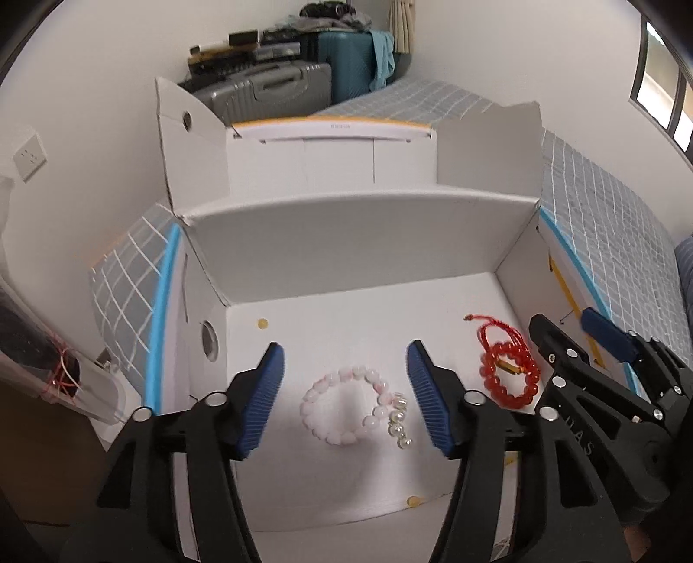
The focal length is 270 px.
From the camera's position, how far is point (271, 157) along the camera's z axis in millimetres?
357

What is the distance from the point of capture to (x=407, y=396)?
22.0 centimetres

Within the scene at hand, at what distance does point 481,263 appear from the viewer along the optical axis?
0.292m

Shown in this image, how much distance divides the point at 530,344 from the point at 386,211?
0.229 m

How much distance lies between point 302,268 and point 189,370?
5.13 inches

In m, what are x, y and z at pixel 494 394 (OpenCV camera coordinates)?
(0.150, 0.110, 0.219)

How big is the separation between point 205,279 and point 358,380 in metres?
0.160

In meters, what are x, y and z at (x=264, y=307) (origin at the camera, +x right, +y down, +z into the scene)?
(-0.080, 0.023, 0.259)

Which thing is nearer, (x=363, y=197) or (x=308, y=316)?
(x=363, y=197)

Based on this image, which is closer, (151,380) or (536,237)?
(151,380)

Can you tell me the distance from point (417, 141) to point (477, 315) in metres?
0.305

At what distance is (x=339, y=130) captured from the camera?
0.362 meters

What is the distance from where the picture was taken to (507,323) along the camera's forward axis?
0.270 m

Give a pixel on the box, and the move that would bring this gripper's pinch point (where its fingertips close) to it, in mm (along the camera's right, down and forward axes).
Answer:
[360,242], offset (13, -70, 92)

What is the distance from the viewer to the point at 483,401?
0.233ft

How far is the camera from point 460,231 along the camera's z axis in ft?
0.776

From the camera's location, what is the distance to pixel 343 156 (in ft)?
1.248

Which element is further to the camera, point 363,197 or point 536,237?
point 536,237
